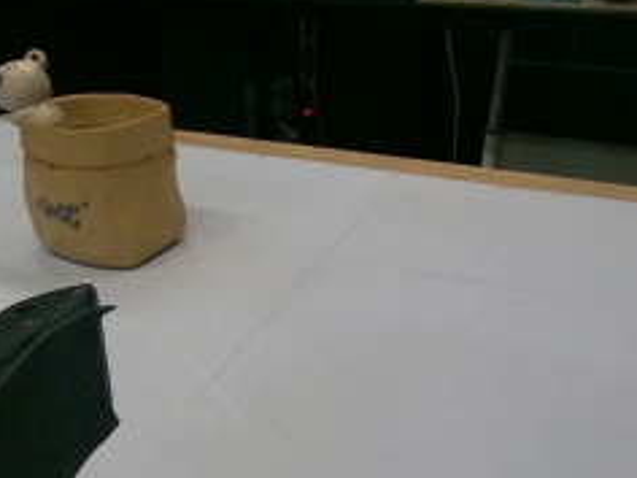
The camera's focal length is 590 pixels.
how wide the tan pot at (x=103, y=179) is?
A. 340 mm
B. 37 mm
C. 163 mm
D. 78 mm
D. 78 mm
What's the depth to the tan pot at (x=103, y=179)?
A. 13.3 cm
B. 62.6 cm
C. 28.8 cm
C. 28.8 cm
